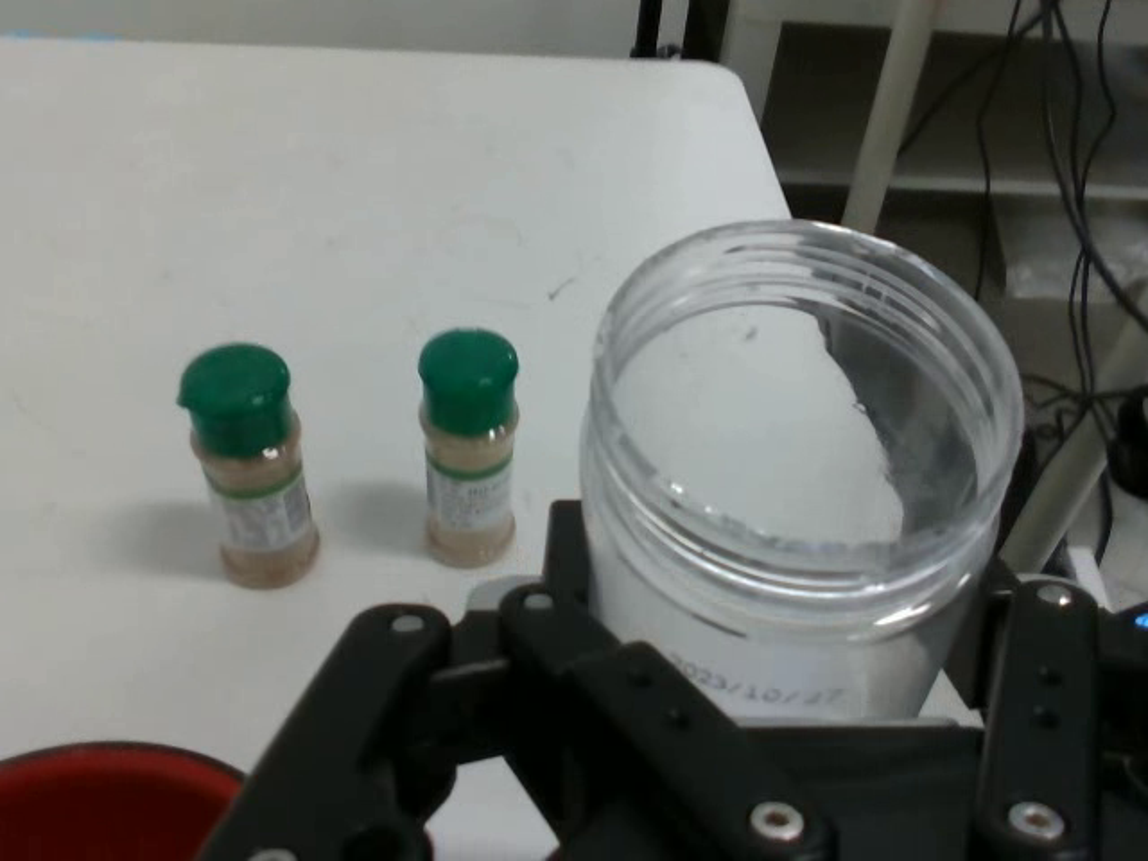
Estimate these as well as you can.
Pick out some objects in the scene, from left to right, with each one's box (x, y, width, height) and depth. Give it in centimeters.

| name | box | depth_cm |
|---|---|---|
| red bowl | [0, 743, 242, 118] | 32.0 |
| green-capped spice bottle | [178, 343, 141, 245] | 37.0 |
| green-capped spice bottle | [418, 328, 100, 239] | 38.5 |

